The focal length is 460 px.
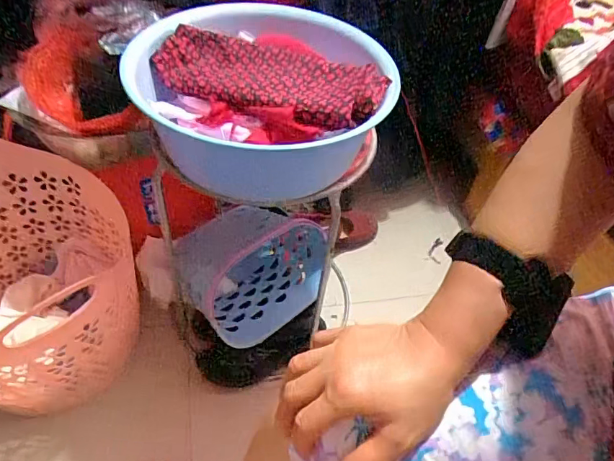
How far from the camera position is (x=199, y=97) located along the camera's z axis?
1.683 ft

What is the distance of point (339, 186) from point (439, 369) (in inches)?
11.32

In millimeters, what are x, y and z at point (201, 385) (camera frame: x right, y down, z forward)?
(-184, 270, 805)

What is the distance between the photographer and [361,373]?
326 millimetres

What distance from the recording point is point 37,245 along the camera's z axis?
0.849 meters

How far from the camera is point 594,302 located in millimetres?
413

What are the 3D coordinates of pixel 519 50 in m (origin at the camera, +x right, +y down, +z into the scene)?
(0.455, -0.385, 0.988)

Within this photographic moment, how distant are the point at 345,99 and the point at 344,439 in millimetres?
315

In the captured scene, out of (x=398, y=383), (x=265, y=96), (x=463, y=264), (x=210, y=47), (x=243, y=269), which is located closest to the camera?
(x=398, y=383)

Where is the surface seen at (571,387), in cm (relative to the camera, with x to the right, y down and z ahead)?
(19.7, 11.7, 34.3)

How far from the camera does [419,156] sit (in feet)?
3.451

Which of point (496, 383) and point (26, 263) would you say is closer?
point (496, 383)

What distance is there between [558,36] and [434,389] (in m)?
0.778

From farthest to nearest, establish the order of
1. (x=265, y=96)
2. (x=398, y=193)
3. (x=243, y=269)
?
(x=398, y=193) > (x=243, y=269) > (x=265, y=96)

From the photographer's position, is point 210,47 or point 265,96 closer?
point 265,96

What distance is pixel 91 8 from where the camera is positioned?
2.057 ft

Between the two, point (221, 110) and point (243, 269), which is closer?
point (221, 110)

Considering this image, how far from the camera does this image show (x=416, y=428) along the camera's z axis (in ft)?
1.026

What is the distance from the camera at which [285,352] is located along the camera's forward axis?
828mm

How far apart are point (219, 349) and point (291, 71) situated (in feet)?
1.672

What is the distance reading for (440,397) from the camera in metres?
0.319

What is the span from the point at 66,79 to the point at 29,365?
15.70 inches

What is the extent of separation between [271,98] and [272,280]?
1.578 feet
